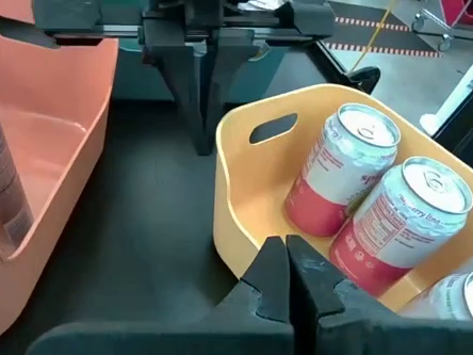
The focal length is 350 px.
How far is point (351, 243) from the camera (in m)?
0.285
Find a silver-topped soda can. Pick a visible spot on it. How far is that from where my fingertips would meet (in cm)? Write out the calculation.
Where the fingertips would meet: pixel (276, 252), depth ~ 10.9 cm
Silver-topped soda can: pixel (352, 156), depth ~ 26.8 cm
Forward = object depth - fingertip depth = 26.8 - 10.9 = 15.9 cm
Right of the fingertips ~ 7.4 cm
Down from the fingertips ~ -4.7 cm
Distance = sqrt(forward**2 + right**2 + down**2) = sqrt(15.9**2 + 7.4**2 + (-4.7)**2) = 18.2 cm
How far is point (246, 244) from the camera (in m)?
0.226
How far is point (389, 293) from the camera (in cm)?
31.4
